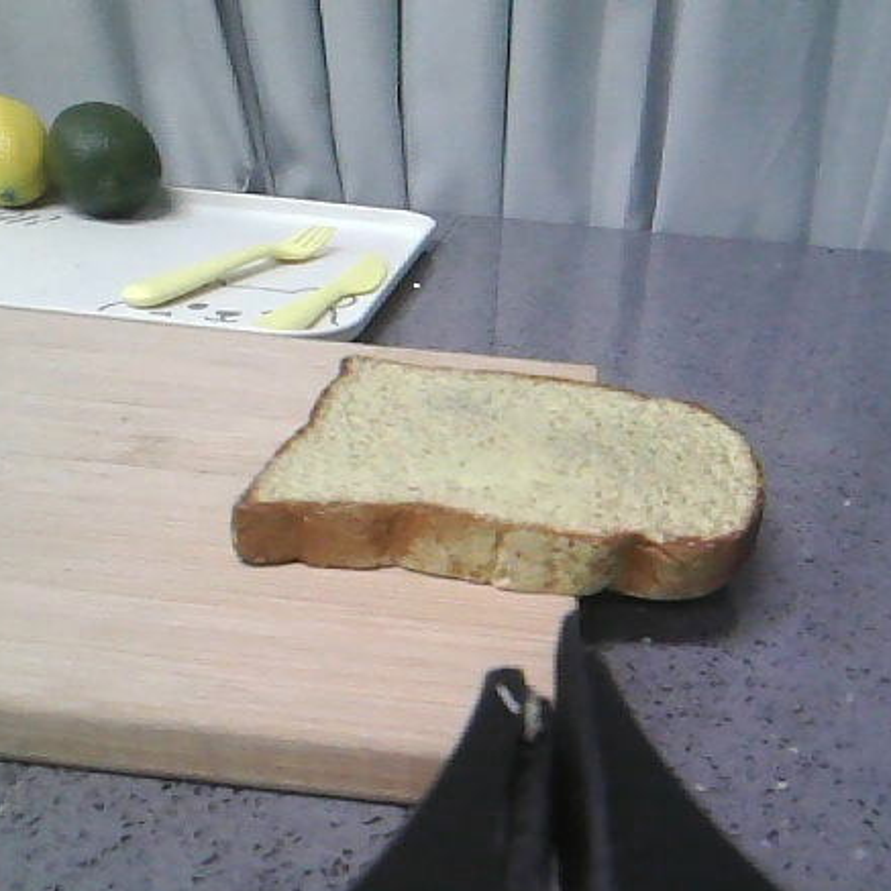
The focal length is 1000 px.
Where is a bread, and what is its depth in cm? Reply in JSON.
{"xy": [514, 478], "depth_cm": 28.4}
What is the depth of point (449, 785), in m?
0.09
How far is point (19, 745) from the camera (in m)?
0.22
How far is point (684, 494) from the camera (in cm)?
28.5
